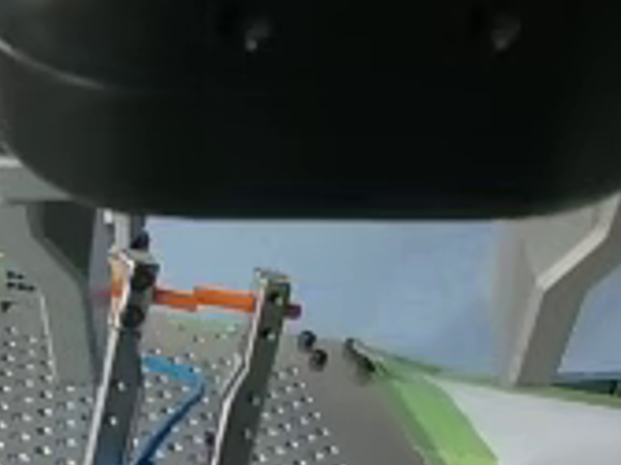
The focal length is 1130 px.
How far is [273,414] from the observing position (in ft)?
1.87

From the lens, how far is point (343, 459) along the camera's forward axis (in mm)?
540

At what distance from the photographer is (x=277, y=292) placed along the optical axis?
0.20 meters

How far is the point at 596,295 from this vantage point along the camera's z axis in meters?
0.83

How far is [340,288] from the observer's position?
825 mm

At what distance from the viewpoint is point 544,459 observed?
1.980 feet

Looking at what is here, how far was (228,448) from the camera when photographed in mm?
211

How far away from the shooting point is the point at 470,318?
0.80 metres

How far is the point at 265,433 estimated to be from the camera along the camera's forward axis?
55.1 cm

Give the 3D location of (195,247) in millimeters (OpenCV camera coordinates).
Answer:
(-85, 11, 833)
